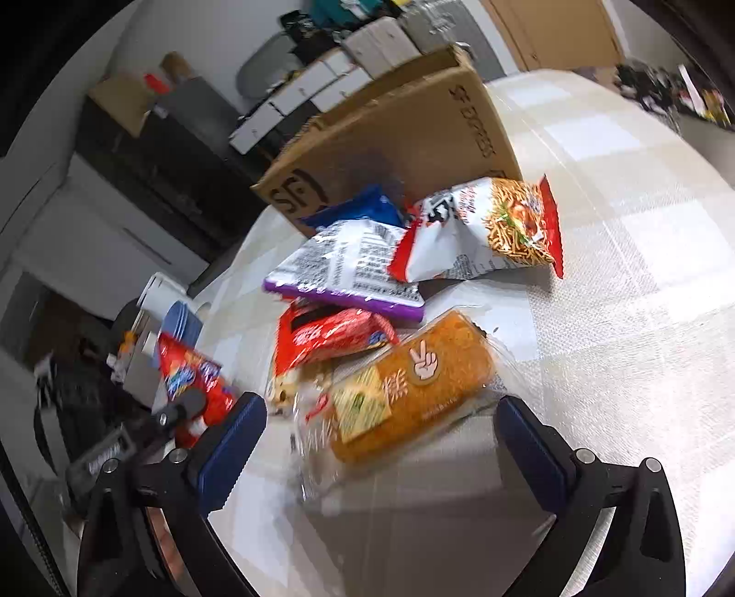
> Point <304, 542> closer than point <301, 474>? Return a boolean.
True
> Point <171, 420> closer than point <546, 365>? Return a boolean.
False
> The wrapped orange cake seen at <414, 386> closer than point <291, 352>? Return a boolean.
True
> Point <301, 252> closer than point <490, 488>? Return a boolean.
False
